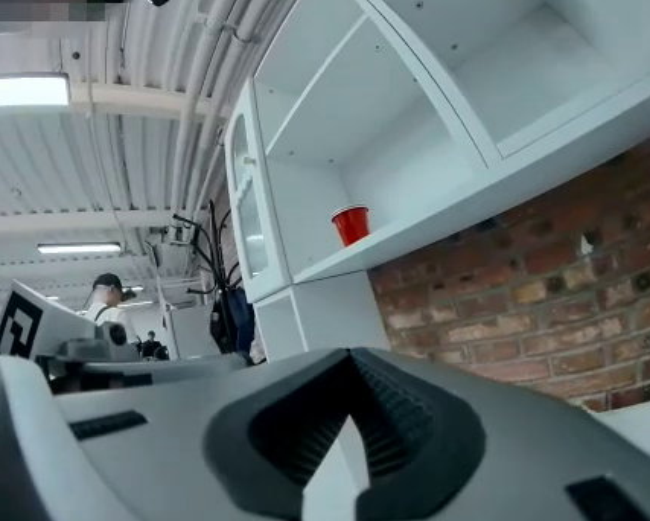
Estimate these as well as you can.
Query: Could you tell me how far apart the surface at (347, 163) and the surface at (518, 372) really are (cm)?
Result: 70.0
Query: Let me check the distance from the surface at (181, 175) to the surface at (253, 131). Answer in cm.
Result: 170.0
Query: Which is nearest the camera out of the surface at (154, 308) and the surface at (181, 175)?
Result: surface at (181, 175)
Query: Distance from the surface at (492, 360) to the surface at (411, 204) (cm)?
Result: 42.0
